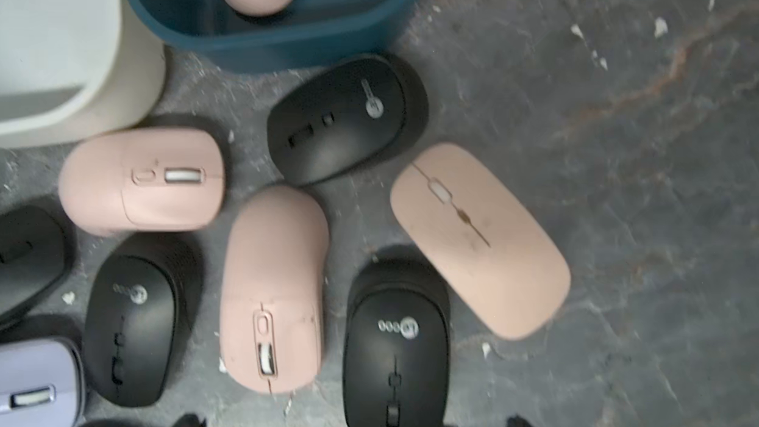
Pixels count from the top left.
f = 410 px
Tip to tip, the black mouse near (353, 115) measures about 4 inches.
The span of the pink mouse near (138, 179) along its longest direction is 4 inches.
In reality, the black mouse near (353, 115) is 2 inches wide.
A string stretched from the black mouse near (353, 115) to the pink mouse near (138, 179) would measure 5 inches.
